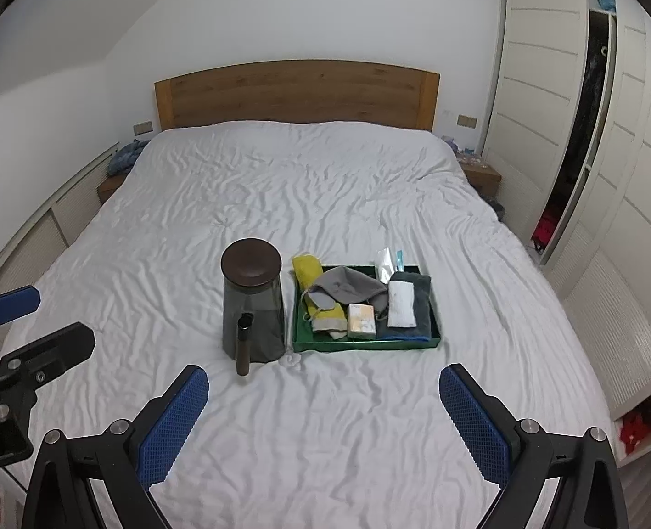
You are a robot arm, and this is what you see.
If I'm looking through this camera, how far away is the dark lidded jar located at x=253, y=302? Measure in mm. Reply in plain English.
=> The camera sees the dark lidded jar located at x=253, y=302 at a depth of 414 mm.
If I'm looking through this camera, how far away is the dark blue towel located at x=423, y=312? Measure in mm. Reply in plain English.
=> The camera sees the dark blue towel located at x=423, y=312 at a depth of 581 mm.
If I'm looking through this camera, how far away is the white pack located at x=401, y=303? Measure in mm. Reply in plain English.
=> The camera sees the white pack located at x=401, y=303 at a depth of 585 mm.
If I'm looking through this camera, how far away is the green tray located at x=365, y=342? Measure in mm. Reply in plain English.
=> The camera sees the green tray located at x=365, y=342 at a depth of 544 mm.
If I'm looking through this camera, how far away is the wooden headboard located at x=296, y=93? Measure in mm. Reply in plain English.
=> The camera sees the wooden headboard located at x=296, y=93 at a depth of 1648 mm.
